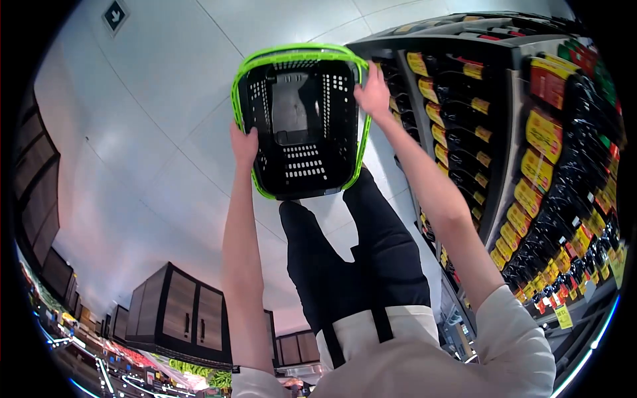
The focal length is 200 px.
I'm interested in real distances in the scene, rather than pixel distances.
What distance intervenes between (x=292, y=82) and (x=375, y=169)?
0.769m

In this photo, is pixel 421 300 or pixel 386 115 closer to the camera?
pixel 386 115

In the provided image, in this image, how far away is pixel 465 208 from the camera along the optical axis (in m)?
0.258

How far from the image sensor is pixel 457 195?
275mm

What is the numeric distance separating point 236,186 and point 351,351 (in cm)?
43.6

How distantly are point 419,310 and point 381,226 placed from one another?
0.257 m

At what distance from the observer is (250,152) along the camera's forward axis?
417 mm

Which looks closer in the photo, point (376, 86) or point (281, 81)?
point (376, 86)

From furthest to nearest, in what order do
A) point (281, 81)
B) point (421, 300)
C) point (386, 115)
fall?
point (281, 81), point (421, 300), point (386, 115)

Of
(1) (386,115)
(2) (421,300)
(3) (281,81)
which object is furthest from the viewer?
(3) (281,81)

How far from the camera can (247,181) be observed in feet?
1.284

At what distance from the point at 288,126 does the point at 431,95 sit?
0.681m

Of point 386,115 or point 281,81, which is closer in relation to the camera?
point 386,115

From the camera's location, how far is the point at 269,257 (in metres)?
2.210

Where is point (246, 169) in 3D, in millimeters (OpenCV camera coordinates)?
(-159, -53, 395)

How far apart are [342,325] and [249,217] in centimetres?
33.1

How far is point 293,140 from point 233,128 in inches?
22.23

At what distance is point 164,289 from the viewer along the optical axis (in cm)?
127.2

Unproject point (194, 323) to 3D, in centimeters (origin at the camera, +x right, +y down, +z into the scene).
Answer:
(-126.3, 125.1, 138.6)

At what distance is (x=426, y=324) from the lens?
364 millimetres

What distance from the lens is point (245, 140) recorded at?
1.410 feet

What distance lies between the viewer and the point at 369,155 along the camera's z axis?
1.262 meters

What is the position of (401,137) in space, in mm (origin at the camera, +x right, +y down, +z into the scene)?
(145, -108, 348)
